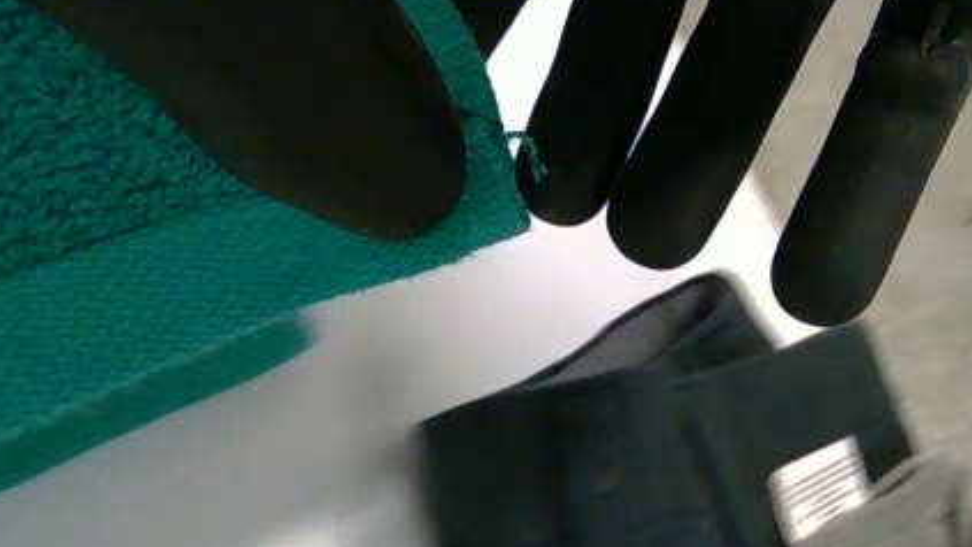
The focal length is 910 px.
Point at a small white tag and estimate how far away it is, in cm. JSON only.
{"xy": [819, 486], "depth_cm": 28.4}
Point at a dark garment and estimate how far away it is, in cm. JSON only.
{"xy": [600, 502], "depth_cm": 19.0}
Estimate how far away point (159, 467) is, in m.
0.181
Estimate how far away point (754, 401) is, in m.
0.275
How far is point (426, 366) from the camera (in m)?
0.255
